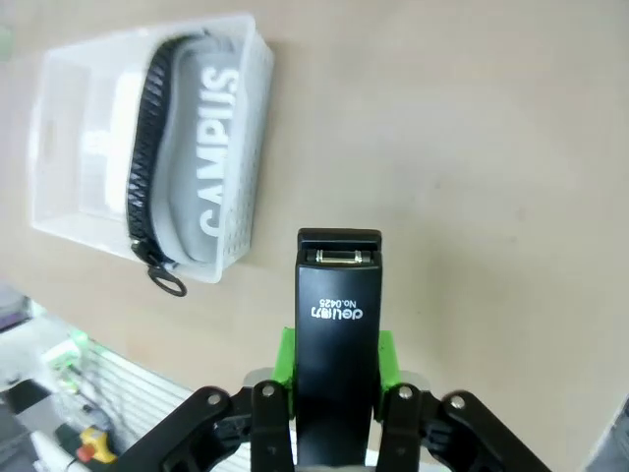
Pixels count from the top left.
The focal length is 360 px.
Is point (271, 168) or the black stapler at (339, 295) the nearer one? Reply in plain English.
Of point (271, 168) and the black stapler at (339, 295), the lower depth value goes to the black stapler at (339, 295).
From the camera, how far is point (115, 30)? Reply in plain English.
Point (115, 30) appears at a camera distance of 348 millimetres.
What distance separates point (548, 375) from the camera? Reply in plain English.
The image puts point (548, 375) at a depth of 283 millimetres.
